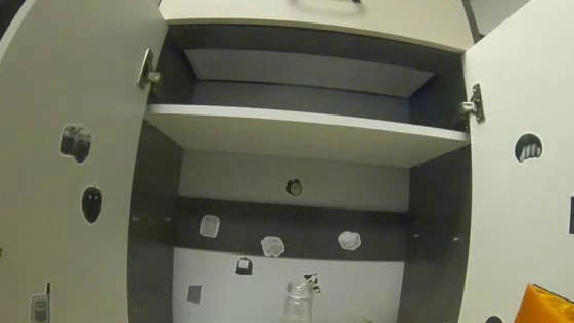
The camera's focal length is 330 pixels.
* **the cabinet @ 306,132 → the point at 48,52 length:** 14 in
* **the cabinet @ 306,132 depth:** 19 in
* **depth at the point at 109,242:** 12 in
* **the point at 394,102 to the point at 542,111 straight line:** 17 in
